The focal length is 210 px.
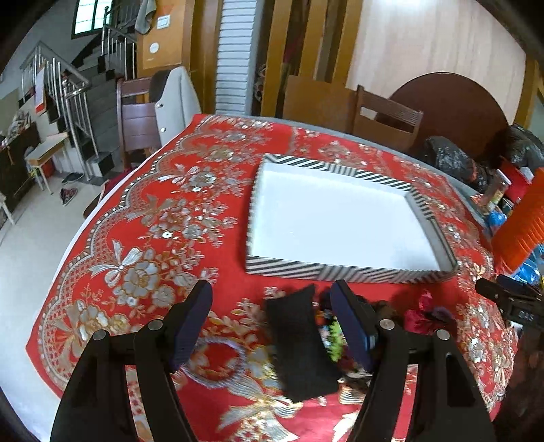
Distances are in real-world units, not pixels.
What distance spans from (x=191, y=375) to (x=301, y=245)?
0.663ft

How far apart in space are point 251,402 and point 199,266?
0.161m

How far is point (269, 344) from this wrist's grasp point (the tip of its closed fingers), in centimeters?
9.4

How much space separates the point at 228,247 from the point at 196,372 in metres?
0.154

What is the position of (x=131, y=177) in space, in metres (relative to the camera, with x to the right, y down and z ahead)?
(-0.280, -0.102, 0.339)

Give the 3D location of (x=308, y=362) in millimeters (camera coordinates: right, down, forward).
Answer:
(30, 110, 144)

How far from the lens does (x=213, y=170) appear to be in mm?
372

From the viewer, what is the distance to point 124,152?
87.5 centimetres

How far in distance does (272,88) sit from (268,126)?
1.975 feet

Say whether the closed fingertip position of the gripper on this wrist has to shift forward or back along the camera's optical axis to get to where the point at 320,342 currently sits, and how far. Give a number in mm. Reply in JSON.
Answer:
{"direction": "forward", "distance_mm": 24}

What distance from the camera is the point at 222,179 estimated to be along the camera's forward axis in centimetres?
35.5

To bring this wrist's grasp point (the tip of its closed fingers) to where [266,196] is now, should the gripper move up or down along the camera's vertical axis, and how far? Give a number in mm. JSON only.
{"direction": "up", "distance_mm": 85}

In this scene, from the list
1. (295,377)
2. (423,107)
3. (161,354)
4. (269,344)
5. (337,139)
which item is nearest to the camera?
(161,354)

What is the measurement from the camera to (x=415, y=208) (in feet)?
1.187

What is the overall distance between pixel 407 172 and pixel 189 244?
1.930ft

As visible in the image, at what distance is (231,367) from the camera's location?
16.0cm

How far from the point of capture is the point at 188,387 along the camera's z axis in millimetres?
139

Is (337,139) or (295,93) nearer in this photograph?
(337,139)

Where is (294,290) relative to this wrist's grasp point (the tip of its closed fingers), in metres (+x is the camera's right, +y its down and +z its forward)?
(0.025, 0.035, 0.097)

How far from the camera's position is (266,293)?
221 mm

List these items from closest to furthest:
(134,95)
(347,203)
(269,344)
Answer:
(269,344) → (347,203) → (134,95)

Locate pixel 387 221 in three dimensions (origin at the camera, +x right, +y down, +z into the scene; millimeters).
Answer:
(202, -12, 329)

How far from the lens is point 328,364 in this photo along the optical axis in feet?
0.471

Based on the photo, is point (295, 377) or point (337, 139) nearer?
point (295, 377)

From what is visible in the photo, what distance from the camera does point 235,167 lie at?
0.387 meters

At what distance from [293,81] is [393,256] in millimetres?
980

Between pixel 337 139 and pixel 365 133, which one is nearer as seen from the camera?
pixel 337 139
